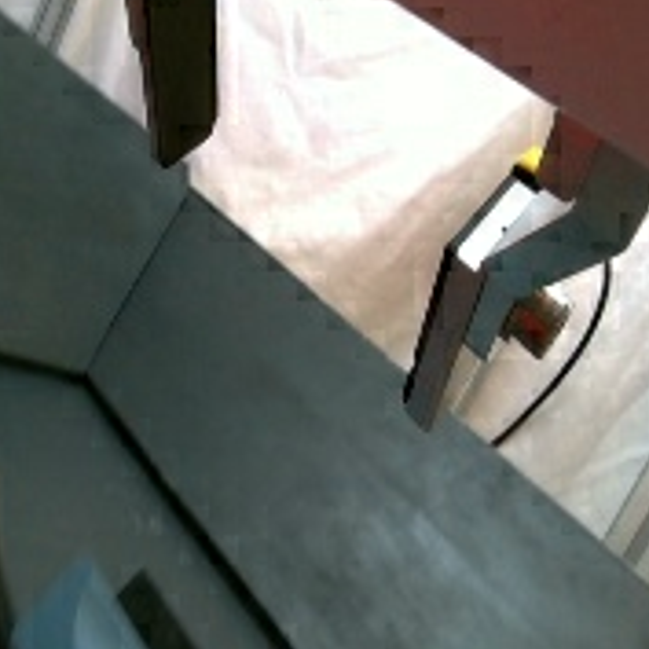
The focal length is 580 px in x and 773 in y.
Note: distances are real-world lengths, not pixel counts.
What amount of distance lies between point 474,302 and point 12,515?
0.854 feet

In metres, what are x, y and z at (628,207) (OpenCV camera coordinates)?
(0.047, -0.014, 0.095)

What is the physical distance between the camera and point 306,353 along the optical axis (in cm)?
48.5

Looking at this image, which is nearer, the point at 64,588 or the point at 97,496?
the point at 64,588

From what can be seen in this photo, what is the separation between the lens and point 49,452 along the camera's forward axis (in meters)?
0.345

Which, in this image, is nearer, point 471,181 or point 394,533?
point 394,533

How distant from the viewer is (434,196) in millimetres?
606

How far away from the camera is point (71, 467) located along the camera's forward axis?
349 millimetres

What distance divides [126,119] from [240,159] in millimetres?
184

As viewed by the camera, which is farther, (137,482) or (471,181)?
(471,181)

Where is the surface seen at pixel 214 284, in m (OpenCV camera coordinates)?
(-0.102, -0.028, 0.524)

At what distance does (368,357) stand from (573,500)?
20.0 centimetres

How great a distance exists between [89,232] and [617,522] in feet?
1.511

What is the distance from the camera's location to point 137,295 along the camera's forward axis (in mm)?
507

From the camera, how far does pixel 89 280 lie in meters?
0.465

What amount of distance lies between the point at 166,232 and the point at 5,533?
33.2 cm

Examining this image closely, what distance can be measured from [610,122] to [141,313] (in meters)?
0.462

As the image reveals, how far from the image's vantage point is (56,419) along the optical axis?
0.383 m

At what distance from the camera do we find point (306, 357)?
0.482 metres

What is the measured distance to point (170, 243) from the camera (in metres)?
0.551

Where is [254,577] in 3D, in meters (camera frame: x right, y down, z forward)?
(-0.045, 0.123, 0.364)

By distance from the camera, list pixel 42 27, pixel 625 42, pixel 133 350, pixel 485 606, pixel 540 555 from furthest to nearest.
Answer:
pixel 42 27, pixel 133 350, pixel 540 555, pixel 485 606, pixel 625 42

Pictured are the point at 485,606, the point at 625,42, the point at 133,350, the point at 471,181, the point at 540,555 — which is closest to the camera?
the point at 625,42
